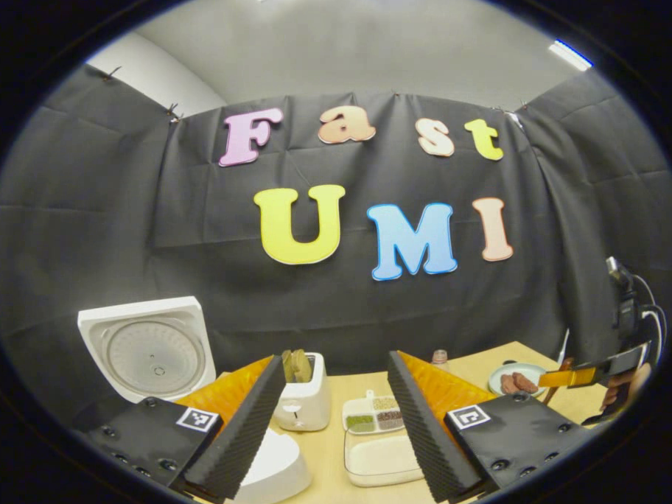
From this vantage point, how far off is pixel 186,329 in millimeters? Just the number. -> 365
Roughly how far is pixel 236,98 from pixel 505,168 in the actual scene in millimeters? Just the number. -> 2917
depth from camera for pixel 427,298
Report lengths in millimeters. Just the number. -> 910
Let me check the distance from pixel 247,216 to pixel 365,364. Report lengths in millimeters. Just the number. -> 866
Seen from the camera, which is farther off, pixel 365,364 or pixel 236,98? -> pixel 236,98
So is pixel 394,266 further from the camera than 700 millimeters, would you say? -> Yes.
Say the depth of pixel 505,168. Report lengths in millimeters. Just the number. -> 905
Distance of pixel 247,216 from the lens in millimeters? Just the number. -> 897
